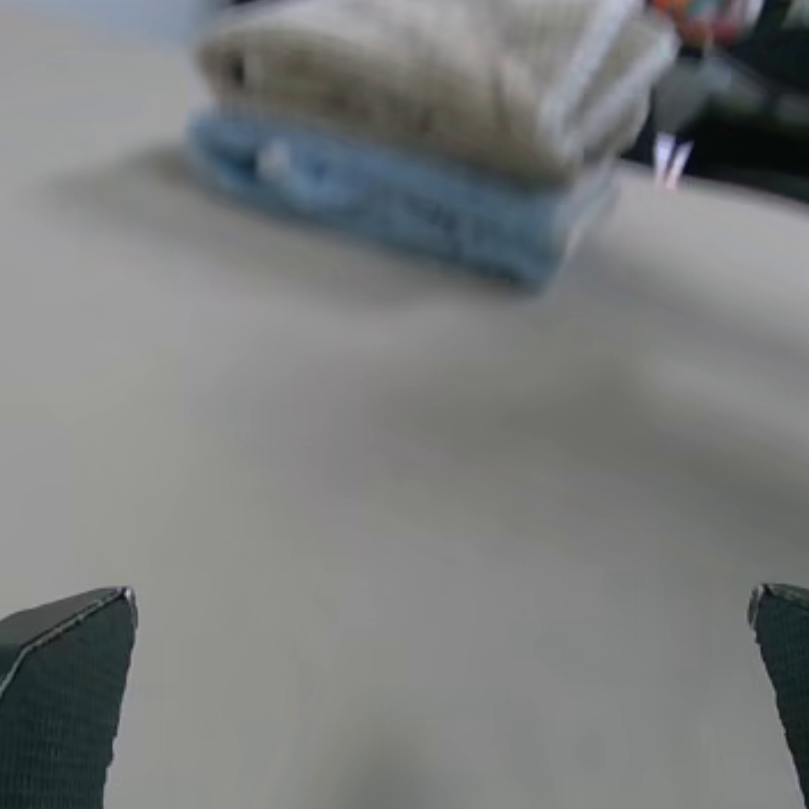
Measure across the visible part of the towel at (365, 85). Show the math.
Real span ≈ 16.8 cm
Edges: (210, 85), (651, 85)
Apparent span = 651 − 210 = 441 px
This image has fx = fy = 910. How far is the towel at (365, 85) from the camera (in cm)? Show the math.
Depth = focal length × real span ÷ apparent span = 910 × 16.8 ÷ 441 = 34.7 cm
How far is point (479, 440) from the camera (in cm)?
24.0
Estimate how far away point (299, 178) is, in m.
0.36
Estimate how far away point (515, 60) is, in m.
0.32
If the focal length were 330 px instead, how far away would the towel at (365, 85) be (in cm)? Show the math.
Depth = focal length × real span ÷ apparent span = 330 × 16.8 ÷ 441 = 12.6 cm
